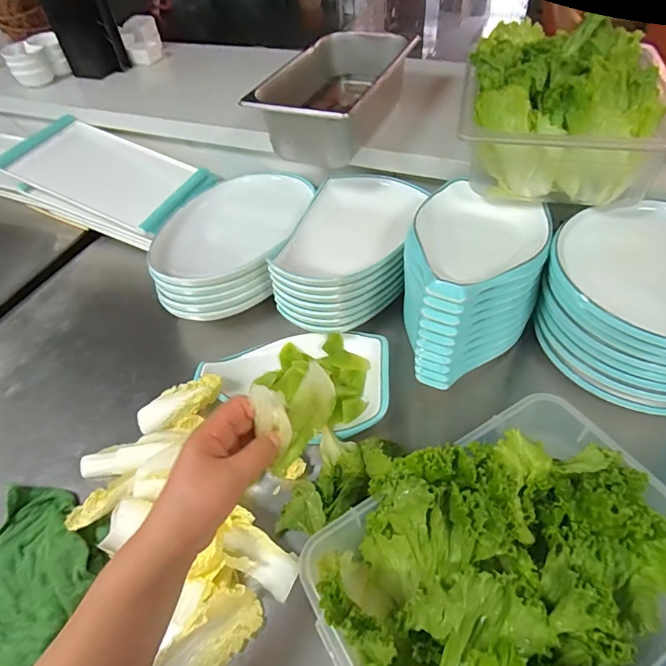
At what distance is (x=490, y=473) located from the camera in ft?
1.294

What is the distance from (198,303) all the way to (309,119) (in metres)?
0.326

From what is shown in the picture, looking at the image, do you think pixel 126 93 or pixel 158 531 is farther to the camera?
pixel 126 93

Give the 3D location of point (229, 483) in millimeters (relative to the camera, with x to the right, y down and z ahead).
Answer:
(-71, 103, 310)

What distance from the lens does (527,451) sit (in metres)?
0.415

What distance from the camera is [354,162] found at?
2.455 ft

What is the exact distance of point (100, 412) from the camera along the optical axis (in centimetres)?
65.0

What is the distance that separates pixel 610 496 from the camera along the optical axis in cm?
37.9

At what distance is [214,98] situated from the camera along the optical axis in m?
1.287

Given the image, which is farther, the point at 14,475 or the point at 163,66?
the point at 163,66

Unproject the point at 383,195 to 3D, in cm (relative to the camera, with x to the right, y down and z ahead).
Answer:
(8.7, -23.9, 78.1)

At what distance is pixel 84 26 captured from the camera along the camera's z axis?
1.071m

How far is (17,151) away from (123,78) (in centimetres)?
36.1

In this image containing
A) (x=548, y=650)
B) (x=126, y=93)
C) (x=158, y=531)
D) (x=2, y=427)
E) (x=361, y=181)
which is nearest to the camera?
(x=158, y=531)

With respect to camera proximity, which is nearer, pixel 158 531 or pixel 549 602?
pixel 158 531

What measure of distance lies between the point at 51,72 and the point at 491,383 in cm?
124.2

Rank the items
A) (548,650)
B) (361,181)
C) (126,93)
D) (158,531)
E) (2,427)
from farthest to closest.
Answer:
1. (126,93)
2. (361,181)
3. (2,427)
4. (548,650)
5. (158,531)

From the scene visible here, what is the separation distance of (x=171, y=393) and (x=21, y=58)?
997 mm

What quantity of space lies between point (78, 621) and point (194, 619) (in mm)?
176

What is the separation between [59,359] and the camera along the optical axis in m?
0.728

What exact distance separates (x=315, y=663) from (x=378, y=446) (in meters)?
0.216

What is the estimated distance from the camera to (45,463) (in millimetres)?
601

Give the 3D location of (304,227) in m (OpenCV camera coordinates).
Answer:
(-0.045, -0.171, 0.726)
